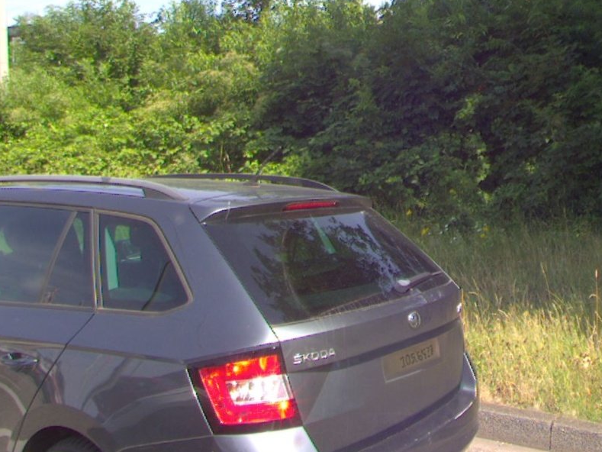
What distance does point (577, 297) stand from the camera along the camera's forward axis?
693 centimetres

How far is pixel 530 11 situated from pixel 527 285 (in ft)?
20.3

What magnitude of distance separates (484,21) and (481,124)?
265 centimetres

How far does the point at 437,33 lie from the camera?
503 inches

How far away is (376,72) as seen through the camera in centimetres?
1201

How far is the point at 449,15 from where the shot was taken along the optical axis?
14650 millimetres

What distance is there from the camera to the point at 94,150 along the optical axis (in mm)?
15024

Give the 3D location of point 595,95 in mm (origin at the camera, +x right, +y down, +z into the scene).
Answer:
(4277, -1820, 10344)

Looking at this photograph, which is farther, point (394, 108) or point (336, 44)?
point (336, 44)

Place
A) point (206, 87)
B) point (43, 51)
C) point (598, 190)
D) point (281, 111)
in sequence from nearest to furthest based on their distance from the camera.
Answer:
point (598, 190) → point (281, 111) → point (206, 87) → point (43, 51)

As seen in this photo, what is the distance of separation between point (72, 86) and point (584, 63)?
13782 millimetres

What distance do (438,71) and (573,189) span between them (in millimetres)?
2625

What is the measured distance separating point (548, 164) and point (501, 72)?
3.04 m

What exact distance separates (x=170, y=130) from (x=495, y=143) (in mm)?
5886

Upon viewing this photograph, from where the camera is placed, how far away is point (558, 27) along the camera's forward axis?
12047 millimetres

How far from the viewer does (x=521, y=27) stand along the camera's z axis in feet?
41.3

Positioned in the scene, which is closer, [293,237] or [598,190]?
[293,237]

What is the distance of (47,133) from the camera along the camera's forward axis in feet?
58.2

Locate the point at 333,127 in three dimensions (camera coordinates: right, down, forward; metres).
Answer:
(0.49, -1.40, 11.10)

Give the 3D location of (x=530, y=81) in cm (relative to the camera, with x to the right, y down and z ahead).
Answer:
(379, -229, 1187)

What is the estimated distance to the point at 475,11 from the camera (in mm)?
13392

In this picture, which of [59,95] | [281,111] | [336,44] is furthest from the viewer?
[59,95]
